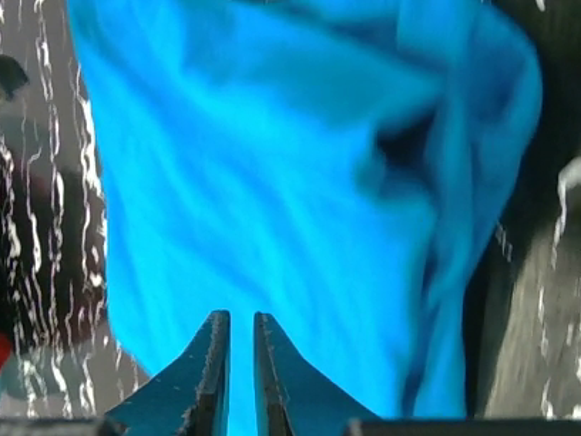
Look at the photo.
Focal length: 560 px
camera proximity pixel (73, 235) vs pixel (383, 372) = pixel (383, 372)
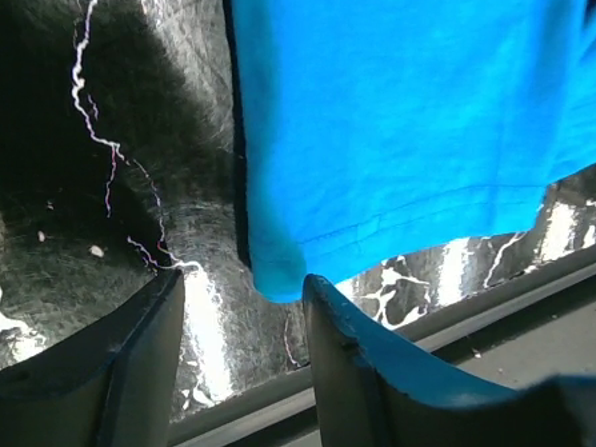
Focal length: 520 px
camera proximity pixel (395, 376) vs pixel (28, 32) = pixel (395, 376)
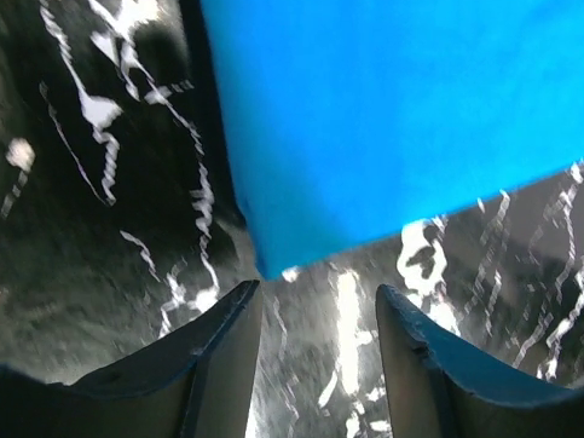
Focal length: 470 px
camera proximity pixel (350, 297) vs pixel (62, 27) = pixel (62, 27)
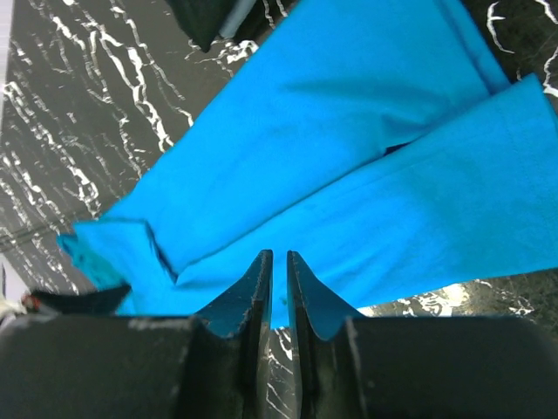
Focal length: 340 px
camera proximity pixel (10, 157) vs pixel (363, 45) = pixel (363, 45)
